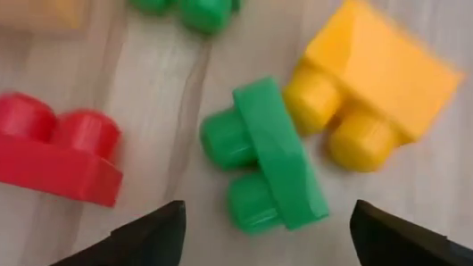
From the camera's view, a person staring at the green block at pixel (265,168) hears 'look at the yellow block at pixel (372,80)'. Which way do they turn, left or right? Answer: right
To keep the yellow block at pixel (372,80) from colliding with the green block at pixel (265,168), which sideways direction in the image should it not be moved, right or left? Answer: left
